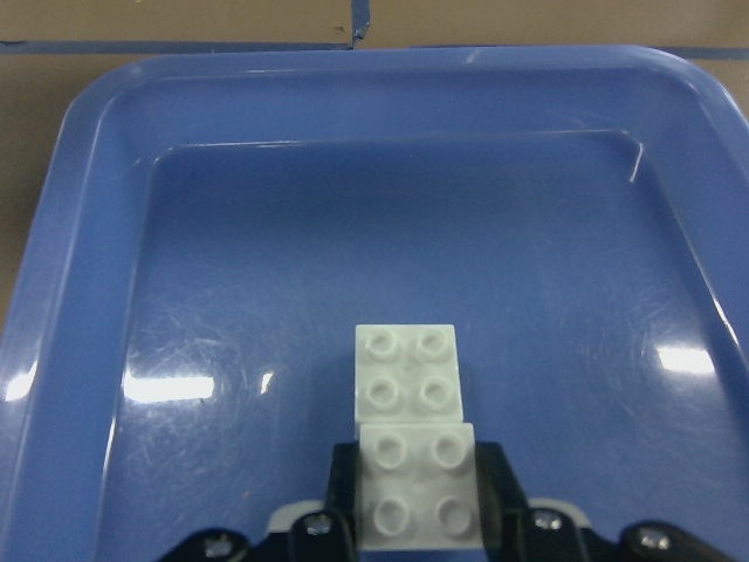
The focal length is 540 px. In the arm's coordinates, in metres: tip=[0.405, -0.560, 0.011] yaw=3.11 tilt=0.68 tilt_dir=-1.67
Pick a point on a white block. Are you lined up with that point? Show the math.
White block: at (406, 363)
Going straight down, the gripper lands at: (418, 480)
Gap right in the image ~ -0.004 m
Gap up in the image ~ 0.032 m
Image right, in the arm's axes = (cos(yaw), sin(yaw)) = (cos(3.11), sin(3.11)) = (-1.000, 0.032)
Image up, in the arm's axes = (-sin(yaw), cos(yaw)) = (-0.032, -1.000)
Move = gap right * image right + gap up * image up = -0.004 * (-1.000, 0.032) + 0.032 * (-0.032, -1.000) = (0.003, -0.032) m
Target = tip + move = (0.405, -0.560) + (0.003, -0.032) = (0.408, -0.592) m
Distance to move = sqrt(0.003**2 + (-0.032)**2) = 0.032 m
Lined up (within 0.02 m)? 0.032 >= 0.02, so no
